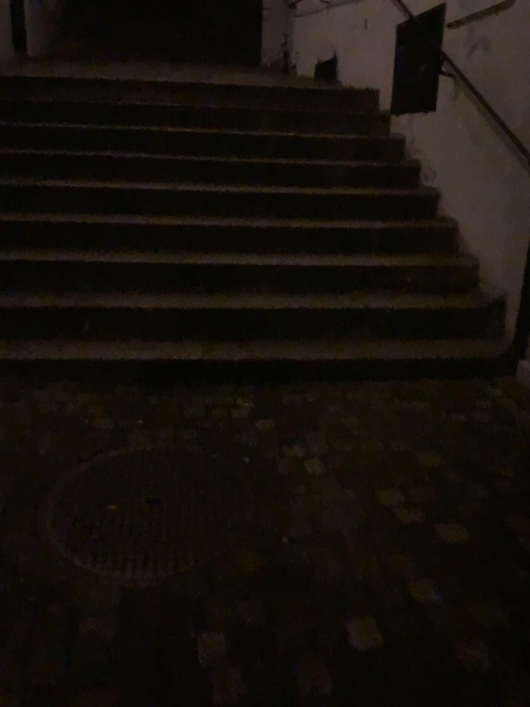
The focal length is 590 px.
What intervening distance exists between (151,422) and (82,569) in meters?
0.84

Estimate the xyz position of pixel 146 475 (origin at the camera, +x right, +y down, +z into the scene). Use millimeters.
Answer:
(-424, 466, 2141)

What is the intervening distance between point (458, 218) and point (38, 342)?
8.03 ft

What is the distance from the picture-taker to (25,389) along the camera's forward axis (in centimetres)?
256

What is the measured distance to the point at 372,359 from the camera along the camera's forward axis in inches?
114

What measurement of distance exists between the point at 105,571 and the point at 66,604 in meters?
0.15

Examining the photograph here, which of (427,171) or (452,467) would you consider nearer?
(452,467)

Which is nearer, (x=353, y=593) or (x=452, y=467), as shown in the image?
(x=353, y=593)

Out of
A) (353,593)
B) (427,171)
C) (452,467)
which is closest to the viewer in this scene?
(353,593)

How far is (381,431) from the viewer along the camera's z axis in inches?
95.2

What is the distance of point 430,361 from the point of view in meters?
2.89

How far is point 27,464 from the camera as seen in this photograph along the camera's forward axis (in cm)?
214

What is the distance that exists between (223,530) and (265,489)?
26 centimetres

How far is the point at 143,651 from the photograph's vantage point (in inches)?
57.4

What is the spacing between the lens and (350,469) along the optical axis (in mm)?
2172

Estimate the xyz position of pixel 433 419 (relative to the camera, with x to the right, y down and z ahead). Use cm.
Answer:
(71, 31, 249)

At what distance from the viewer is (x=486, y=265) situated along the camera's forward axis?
3.27 meters

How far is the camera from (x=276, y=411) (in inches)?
101

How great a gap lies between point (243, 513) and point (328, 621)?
1.70 feet

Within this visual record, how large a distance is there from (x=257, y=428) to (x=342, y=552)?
79cm

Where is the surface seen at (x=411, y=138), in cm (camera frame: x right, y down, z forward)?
(104, -146, 417)

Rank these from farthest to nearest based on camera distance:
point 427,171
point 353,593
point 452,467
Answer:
1. point 427,171
2. point 452,467
3. point 353,593
